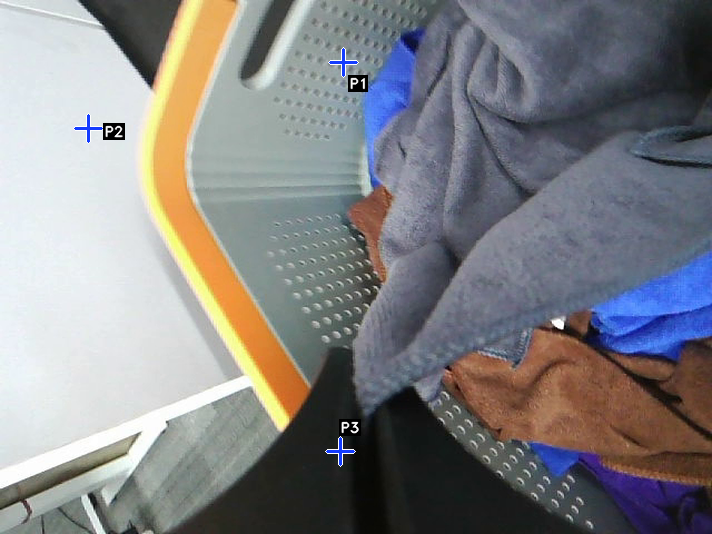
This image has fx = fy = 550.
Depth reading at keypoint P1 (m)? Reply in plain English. Around 0.369 m.
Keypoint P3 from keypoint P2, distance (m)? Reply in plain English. Looks like 0.519 m.
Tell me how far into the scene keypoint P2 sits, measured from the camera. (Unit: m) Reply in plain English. It's 0.515 m away.
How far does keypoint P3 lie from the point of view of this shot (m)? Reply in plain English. Depth: 0.078 m.
